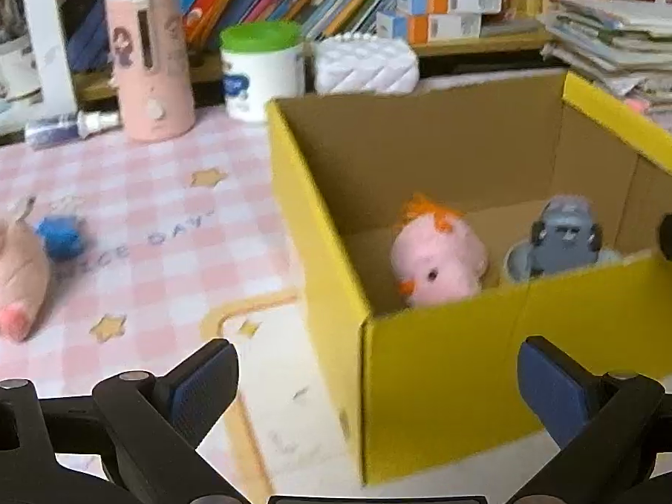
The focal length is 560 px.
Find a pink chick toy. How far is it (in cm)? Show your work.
Position in the image: (437, 262)
Edges: (390, 256), (485, 256)
Size in pixels = 485 − 390 = 95 px
True size ≈ 6.2 cm
Distance = focal length × true size ÷ size in pixels = 560 × 6.2 ÷ 95 = 36.5 cm
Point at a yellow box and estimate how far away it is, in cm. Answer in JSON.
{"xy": [452, 370], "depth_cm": 21.8}
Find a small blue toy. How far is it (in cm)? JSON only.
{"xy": [61, 237], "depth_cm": 38.9}
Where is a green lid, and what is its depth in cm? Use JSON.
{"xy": [263, 36], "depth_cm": 57.2}
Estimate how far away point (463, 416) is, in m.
0.241
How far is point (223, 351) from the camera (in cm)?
13.1
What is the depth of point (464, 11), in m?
0.763
